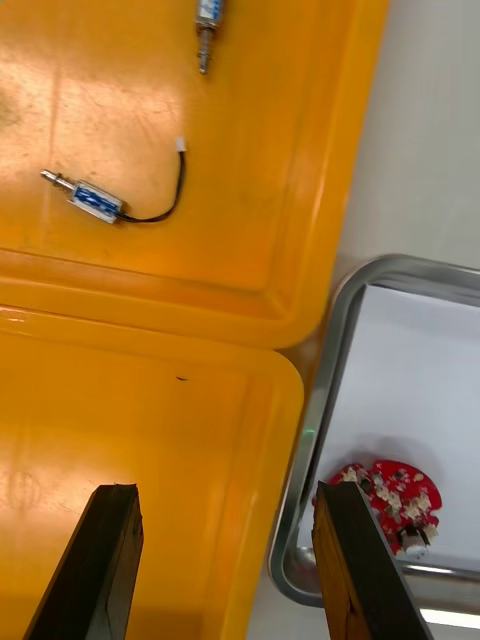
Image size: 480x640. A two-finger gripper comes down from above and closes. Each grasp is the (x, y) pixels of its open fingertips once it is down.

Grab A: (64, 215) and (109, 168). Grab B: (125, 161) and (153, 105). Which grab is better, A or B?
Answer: A

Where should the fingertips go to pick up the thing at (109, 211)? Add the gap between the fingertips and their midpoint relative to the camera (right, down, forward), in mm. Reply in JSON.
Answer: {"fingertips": [[72, 222], [97, 168]], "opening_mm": 37, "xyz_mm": [-91, -72, 245]}

